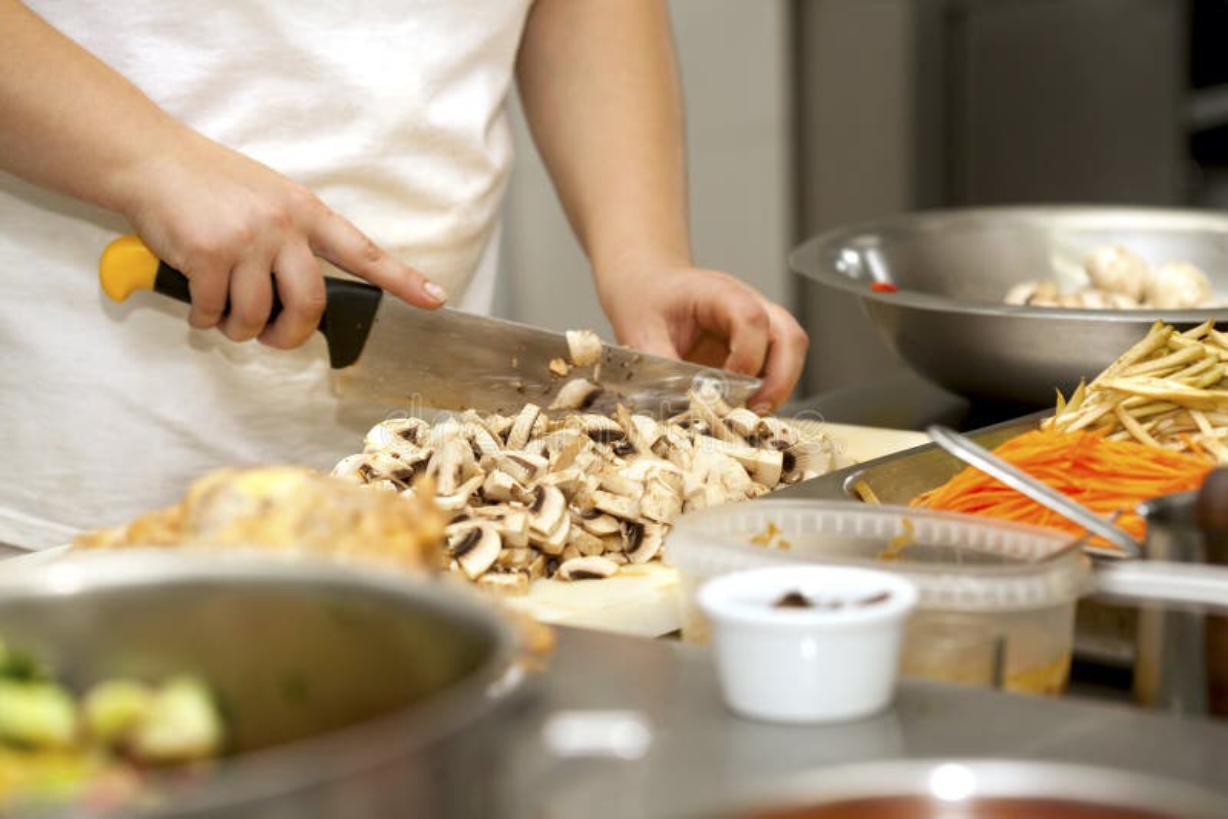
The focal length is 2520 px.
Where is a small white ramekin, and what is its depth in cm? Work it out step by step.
Position in the image: (806, 641)
Opposite edges: (713, 641), (901, 640)
Apparent span = √((901 − 713)² + (641 − 640)²) = 188 px
Real span ≈ 7.3 cm
Distance = focal length × real span / apparent span = 2520 × 7.3 / 188 = 97.9 cm
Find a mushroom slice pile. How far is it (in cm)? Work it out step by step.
Position in the image: (582, 483)
Opposite edges: (338, 474), (845, 460)
Apparent span = √((845 − 338)² + (474 − 460)²) = 507 px
Real span ≈ 25.7 cm
Distance = focal length × real span / apparent span = 2520 × 25.7 / 507 = 127.7 cm
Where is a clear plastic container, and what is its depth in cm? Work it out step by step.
Position in the image: (935, 551)
Opposite edges: (677, 523), (1073, 618)
Apparent span = √((1073 − 677)² + (618 − 523)²) = 407 px
Real span ≈ 17.1 cm
Distance = focal length × real span / apparent span = 2520 × 17.1 / 407 = 105.9 cm
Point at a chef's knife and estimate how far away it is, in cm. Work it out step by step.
Position in the image: (448, 351)
Opposite edges: (99, 273), (748, 397)
Apparent span = √((748 − 99)² + (397 − 273)²) = 661 px
Real span ≈ 37.5 cm
Distance = focal length × real span / apparent span = 2520 × 37.5 / 661 = 143.0 cm
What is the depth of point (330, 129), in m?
1.540
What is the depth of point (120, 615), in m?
0.872
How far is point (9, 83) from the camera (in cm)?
135.7
